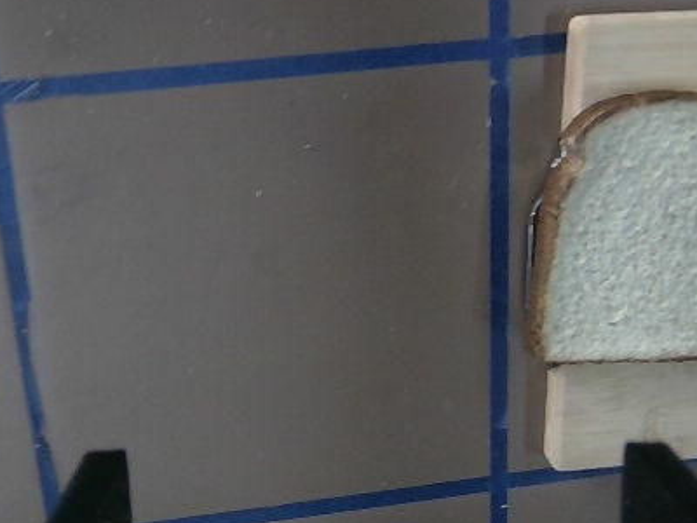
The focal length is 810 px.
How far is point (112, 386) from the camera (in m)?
0.408
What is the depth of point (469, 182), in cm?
40.0
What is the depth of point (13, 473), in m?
0.415
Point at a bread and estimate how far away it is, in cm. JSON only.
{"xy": [649, 211], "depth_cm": 38.2}
